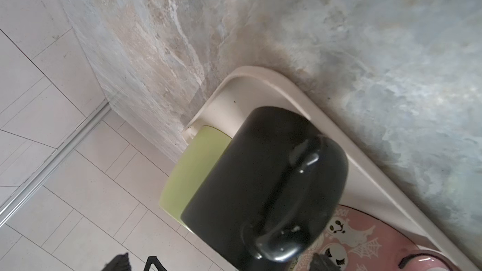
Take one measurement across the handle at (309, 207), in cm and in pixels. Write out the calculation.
Physical size ~ 3.2 cm
Edges: (275, 186), (328, 220)
Size in the image = sqrt((328 - 275)**2 + (220 - 186)**2) = 63 px
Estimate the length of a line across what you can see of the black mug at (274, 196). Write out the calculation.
Physical size ~ 8.1 cm
Edges: (220, 156), (322, 232)
Size in the image = sqrt((322 - 220)**2 + (232 - 156)**2) = 127 px
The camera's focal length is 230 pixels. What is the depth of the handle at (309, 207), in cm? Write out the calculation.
Distance from the camera = focal length * physical size / size in the image = 230 * 3.2 / 63 = 11.7 cm
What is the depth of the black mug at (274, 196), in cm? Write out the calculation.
Distance from the camera = focal length * physical size / size in the image = 230 * 8.1 / 127 = 14.7 cm
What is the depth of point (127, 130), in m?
0.823
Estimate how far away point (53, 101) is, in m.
0.509
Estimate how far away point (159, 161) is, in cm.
84.4
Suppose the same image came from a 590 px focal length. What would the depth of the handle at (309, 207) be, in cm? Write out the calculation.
Distance from the camera = focal length * physical size / size in the image = 590 * 3.2 / 63 = 30.0 cm
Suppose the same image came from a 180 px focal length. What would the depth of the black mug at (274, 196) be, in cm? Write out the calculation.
Distance from the camera = focal length * physical size / size in the image = 180 * 8.1 / 127 = 11.5 cm
